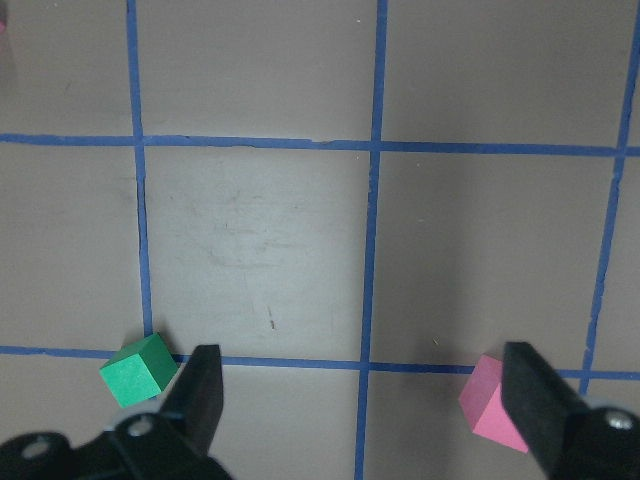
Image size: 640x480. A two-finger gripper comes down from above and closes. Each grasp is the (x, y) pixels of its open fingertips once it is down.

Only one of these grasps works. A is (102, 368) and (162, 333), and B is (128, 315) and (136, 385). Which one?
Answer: A

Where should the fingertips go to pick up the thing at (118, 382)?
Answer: [[119, 337], [165, 393]]

